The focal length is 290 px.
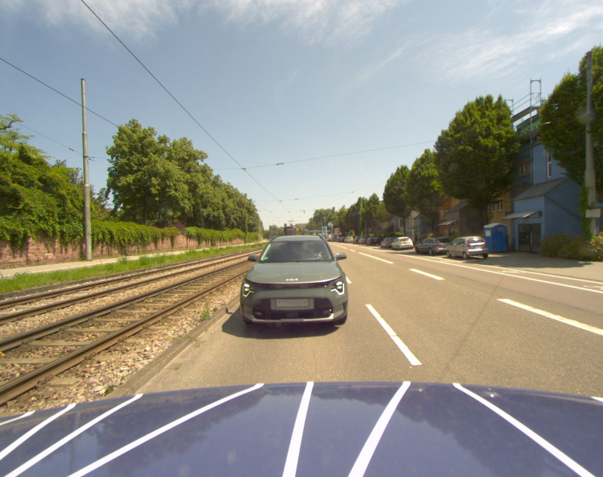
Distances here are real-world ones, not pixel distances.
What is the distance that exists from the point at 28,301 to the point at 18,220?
894 cm

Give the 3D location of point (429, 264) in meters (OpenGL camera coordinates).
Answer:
(7.15, -1.45, -15.50)

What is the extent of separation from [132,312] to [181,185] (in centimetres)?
3062

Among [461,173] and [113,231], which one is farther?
[461,173]

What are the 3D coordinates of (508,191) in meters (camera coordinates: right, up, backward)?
(18.21, 4.10, -24.31)

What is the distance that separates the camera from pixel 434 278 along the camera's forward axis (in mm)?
10149

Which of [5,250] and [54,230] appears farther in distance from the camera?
[54,230]

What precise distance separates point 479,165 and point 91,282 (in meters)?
26.1

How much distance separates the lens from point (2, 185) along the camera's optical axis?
1432 centimetres

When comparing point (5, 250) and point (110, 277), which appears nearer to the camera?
point (110, 277)

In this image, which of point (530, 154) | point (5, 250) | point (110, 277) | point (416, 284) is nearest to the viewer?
point (416, 284)

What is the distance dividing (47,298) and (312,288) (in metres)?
8.53

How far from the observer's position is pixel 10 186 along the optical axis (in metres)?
14.5

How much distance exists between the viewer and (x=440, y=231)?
33.3m

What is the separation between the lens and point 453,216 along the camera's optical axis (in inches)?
1219

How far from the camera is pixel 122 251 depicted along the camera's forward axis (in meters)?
23.2

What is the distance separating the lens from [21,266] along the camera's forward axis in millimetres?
14942

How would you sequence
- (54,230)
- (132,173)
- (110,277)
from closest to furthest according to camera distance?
(110,277)
(54,230)
(132,173)

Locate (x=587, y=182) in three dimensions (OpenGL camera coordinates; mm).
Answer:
(14876, 2885, -14275)

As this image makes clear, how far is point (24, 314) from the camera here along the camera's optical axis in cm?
732

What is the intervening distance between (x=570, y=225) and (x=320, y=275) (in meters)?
22.0

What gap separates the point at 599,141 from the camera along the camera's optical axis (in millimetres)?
13338

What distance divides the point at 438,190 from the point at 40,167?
35.6 meters
